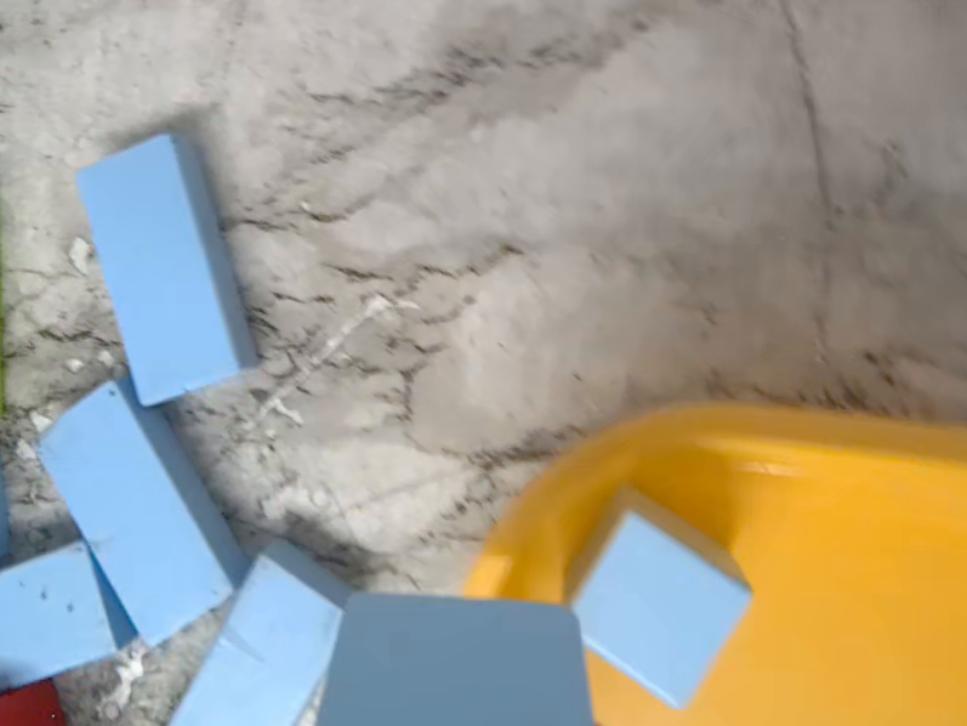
- Which has fewer pixel columns between it and the image's right edge: the blue block at (147, 196) or the blue cube at (665, 596)?
= the blue cube
- Would pushing the blue block at (147, 196) to the right, as seen from the camera, move it toward the blue cube at (665, 596)?
= yes
